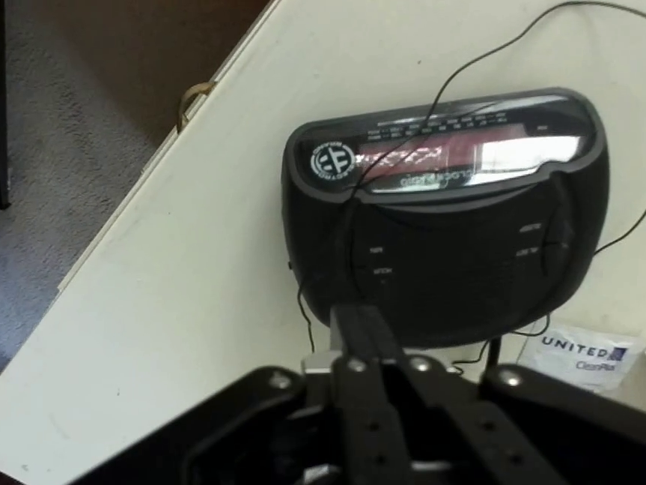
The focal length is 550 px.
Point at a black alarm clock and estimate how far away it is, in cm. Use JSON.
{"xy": [446, 225], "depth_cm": 22.4}
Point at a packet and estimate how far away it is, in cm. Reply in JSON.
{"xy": [580, 357], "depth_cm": 31.2}
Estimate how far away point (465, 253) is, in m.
0.232
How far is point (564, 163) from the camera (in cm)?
22.3
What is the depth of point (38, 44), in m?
0.855
